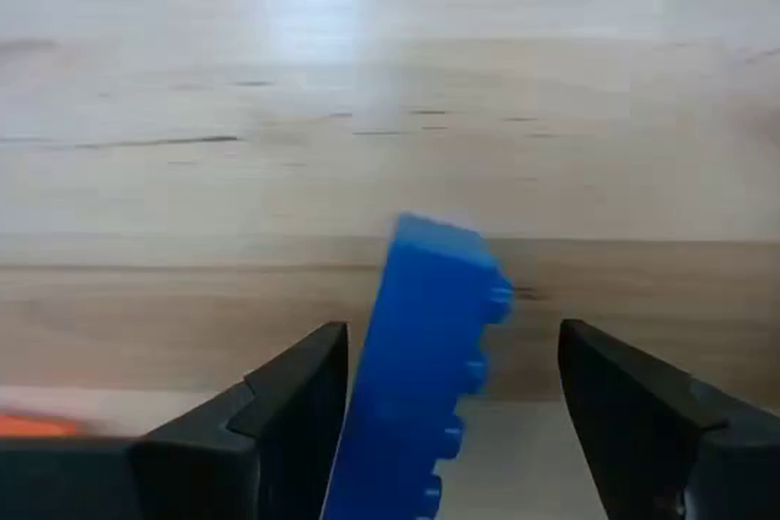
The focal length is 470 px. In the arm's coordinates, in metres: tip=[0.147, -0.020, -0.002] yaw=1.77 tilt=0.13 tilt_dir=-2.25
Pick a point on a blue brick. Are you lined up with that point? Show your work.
Blue brick: at (428, 360)
Where the gripper would land: (449, 341)
Offset right in the image ≈ -0.004 m
Offset up in the image ≈ 0.006 m, ignoring height (the point only appears below the landing spot because of the viewpoint)
Image right, in the arm's axes = (cos(yaw), sin(yaw)) = (cos(1.77), sin(1.77)) = (-0.198, 0.980)
Image up, in the arm's axes = (-sin(yaw), cos(yaw)) = (-0.980, -0.198)
Move = offset right × image right + offset up × image up = -0.004 × (-0.198, 0.980) + 0.006 × (-0.980, -0.198) = (-0.005, -0.005) m
New position = tip + move = (0.147, -0.020) + (-0.005, -0.005) = (0.142, -0.025) m
Length of the move = √((-0.005)² + (-0.005)²) = 0.007 m
Lined up (within 0.02 m)? 0.007 < 0.02, so yes
